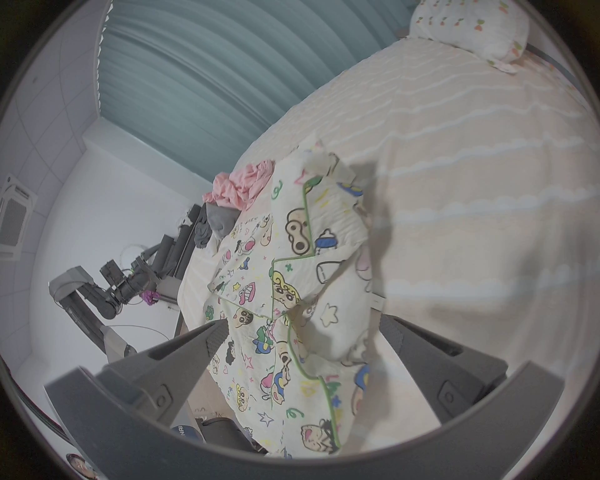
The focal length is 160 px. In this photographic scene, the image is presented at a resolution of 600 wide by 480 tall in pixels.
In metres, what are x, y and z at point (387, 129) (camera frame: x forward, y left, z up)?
(0.233, -0.156, 0.198)

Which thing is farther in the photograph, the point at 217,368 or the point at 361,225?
the point at 217,368

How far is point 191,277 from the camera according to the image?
806 millimetres

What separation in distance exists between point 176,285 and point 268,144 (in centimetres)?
256.6

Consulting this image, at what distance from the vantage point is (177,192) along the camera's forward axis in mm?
2091

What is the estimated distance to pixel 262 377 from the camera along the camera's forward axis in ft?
0.640

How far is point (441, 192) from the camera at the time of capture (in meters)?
0.139

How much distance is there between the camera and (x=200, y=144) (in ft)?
5.703

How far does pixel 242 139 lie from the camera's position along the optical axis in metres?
1.619

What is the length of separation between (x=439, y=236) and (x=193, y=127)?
7.797 feet

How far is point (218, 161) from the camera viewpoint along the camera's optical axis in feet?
6.578

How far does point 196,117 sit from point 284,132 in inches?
59.99

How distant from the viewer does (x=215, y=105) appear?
1.215m

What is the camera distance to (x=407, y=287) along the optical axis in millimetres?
135

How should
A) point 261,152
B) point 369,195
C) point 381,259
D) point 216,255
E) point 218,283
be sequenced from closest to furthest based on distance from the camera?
point 381,259, point 369,195, point 218,283, point 216,255, point 261,152

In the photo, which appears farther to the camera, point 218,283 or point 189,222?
point 189,222

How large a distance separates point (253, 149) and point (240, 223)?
870 millimetres

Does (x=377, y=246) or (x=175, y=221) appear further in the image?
(x=175, y=221)

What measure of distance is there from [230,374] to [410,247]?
1.228 feet

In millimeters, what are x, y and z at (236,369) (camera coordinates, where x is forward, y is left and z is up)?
(243, 121, -244)

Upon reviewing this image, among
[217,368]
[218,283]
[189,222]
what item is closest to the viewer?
[217,368]

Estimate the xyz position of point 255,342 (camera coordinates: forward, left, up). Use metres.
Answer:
(0.239, 0.074, -0.171)

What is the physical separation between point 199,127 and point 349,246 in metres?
2.255
